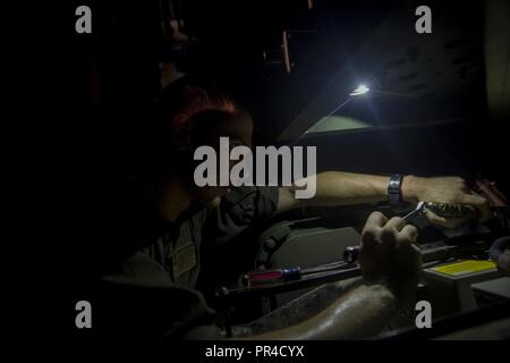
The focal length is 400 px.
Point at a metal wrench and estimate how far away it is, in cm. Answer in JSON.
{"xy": [355, 250], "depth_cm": 63.5}
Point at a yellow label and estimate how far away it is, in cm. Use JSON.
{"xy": [465, 267], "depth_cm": 66.3}
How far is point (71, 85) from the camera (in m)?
0.801
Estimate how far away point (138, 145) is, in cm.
66.0
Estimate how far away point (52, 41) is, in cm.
78.1
